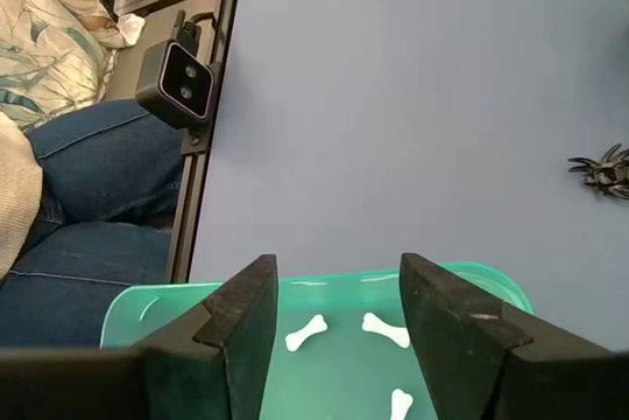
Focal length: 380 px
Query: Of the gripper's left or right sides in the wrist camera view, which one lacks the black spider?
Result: left
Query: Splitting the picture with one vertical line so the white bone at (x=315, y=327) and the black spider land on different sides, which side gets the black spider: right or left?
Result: right
